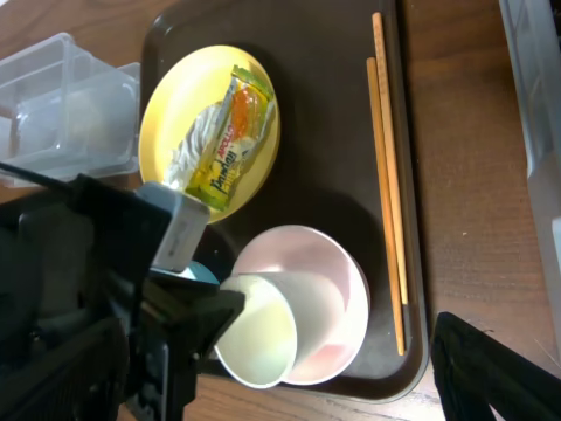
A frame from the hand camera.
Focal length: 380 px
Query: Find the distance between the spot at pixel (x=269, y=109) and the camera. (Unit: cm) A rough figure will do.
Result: 35
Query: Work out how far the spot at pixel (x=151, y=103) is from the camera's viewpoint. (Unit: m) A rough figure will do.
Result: 0.42
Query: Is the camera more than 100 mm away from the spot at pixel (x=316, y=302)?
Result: yes
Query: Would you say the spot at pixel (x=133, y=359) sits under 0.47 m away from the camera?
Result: yes
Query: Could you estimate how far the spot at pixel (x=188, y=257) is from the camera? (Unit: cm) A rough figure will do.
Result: 22
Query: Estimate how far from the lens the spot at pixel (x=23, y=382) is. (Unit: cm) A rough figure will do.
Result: 6
